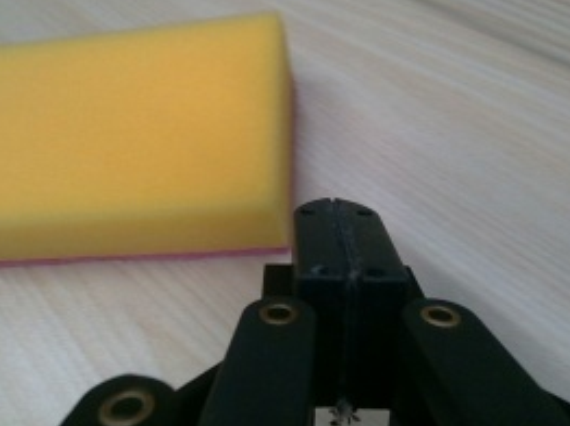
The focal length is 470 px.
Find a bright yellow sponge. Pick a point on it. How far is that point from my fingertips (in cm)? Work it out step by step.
Where the fingertips would meet: at (321, 229), depth ≈ 11.2 cm
Bright yellow sponge: at (98, 131), depth ≈ 13.4 cm
Forward = object depth - fingertip depth = 13.4 - 11.2 = 2.2 cm
Right of the fingertips ≈ -6.1 cm
Down from the fingertips ≈ -2.6 cm
Distance = √(forward² + right² + down²) = √(2.2² + (-6.1)² + (-2.6)²) = 7.0 cm
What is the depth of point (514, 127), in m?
0.148
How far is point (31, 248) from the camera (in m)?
0.138
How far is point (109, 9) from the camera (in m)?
0.207
